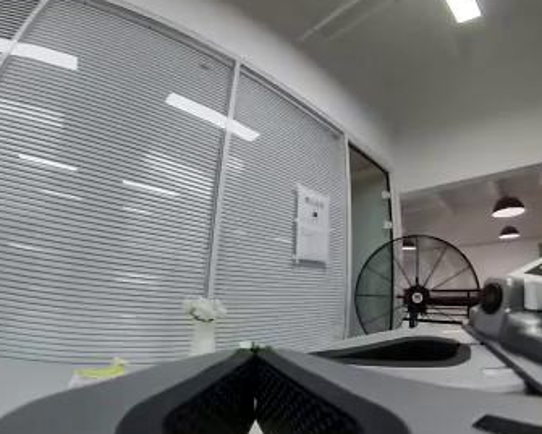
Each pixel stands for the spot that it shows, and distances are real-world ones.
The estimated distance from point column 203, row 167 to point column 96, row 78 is 667 millimeters.
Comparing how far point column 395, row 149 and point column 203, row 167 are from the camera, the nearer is point column 203, row 167.
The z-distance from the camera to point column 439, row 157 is 2404 millimeters.
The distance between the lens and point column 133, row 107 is 977 millimeters.
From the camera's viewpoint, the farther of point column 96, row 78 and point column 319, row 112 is point column 319, row 112.
